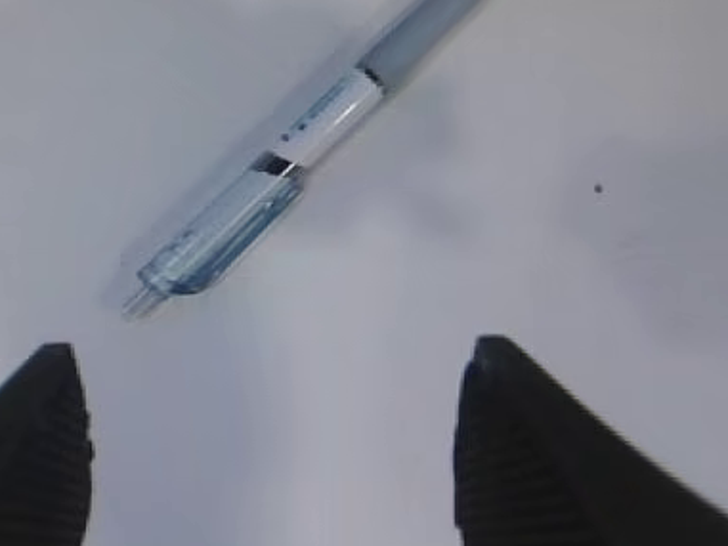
the blue pen seen at column 312, row 130 z-depth: 24.9 centimetres.
the surface at column 591, row 436 distance to camera: 9.6 centimetres.
the surface at column 503, row 149 depth (from camera): 26.4 centimetres.
dist the blue pen seen at column 312, row 130 to the surface at column 591, row 436: 16.6 centimetres.
the surface at column 442, row 294 depth estimate: 26.3 centimetres.
the surface at column 109, row 470 camera distance: 25.6 centimetres.
